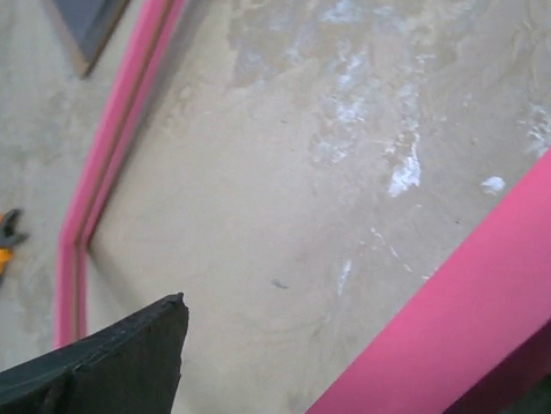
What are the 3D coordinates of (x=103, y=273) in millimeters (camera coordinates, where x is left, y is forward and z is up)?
(146, 452, -58)

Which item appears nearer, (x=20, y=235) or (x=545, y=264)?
(x=545, y=264)

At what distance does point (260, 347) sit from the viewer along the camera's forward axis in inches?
13.02

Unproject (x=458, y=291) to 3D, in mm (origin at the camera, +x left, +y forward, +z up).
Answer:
(-36, 93, -17)

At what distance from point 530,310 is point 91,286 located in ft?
1.445

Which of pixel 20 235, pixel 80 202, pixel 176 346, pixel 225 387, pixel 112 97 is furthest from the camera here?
pixel 20 235

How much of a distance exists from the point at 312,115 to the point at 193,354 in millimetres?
200

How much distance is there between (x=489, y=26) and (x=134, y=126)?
0.930ft

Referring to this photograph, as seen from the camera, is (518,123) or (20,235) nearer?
(518,123)

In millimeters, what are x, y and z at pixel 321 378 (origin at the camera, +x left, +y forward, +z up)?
(-28, 297, -104)

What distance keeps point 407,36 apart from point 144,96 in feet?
0.733

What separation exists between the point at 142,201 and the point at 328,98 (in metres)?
0.191

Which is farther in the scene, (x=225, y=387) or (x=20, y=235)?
(x=20, y=235)

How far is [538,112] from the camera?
8.29 inches

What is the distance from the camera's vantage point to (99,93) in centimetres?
44.6

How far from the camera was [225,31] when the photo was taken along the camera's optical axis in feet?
1.126

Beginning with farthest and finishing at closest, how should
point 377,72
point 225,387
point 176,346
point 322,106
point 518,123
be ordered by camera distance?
point 225,387 > point 322,106 > point 377,72 > point 518,123 > point 176,346

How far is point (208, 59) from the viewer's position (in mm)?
355

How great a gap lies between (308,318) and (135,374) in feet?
0.644

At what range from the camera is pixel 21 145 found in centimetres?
54.3

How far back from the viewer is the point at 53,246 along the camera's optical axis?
20.07 inches

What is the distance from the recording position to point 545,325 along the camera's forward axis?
0.254ft

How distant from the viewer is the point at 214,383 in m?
0.362
